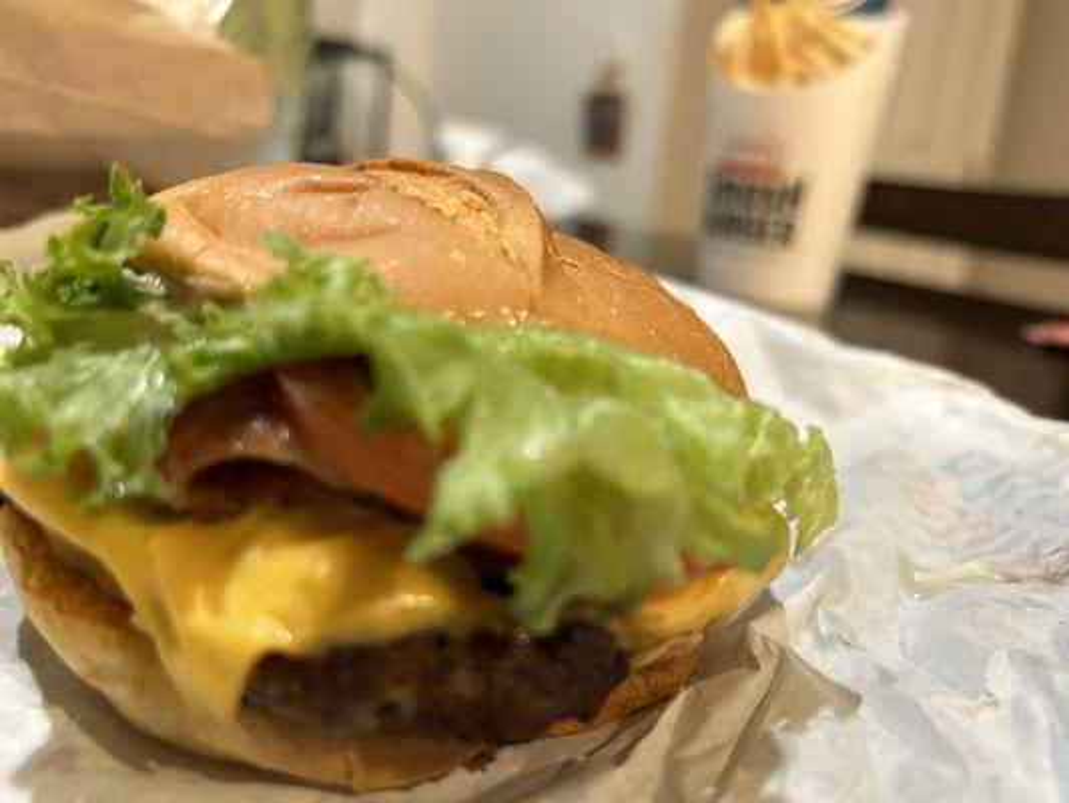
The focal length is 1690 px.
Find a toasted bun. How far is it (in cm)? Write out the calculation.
Location: (428, 251)
Opposite edges: (157, 197), (729, 354)
Span in pixels = sqrt((729 - 157)^2 + (354 - 197)^2) = 593 px
Real span: about 9.6 cm
Depth = focal length * real span / span in pixels = 1690 * 9.6 / 593 = 27.4 cm
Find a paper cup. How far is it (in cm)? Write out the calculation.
Location: (793, 177)
Opposite edges: (737, 294), (865, 21)
Span in pixels = sqrt((865 - 737)^2 + (294 - 21)^2) = 302 px
Real span: about 9.9 cm
Depth = focal length * real span / span in pixels = 1690 * 9.9 / 302 = 55.4 cm
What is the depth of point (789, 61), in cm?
53.8
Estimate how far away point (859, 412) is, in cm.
41.4
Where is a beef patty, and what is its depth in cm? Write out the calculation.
Location: (446, 683)
Opposite edges: (245, 695), (626, 671)
Span in pixels = sqrt((626 - 245)^2 + (695 - 671)^2) = 382 px
Real span: about 5.6 cm
Depth = focal length * real span / span in pixels = 1690 * 5.6 / 382 = 24.8 cm
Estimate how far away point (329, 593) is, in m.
0.241
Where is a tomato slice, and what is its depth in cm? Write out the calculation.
Location: (370, 450)
Opposite edges: (279, 376), (520, 555)
Span in pixels = sqrt((520 - 279)^2 + (555 - 376)^2) = 300 px
Real span: about 4.3 cm
Depth = focal length * real span / span in pixels = 1690 * 4.3 / 300 = 24.2 cm
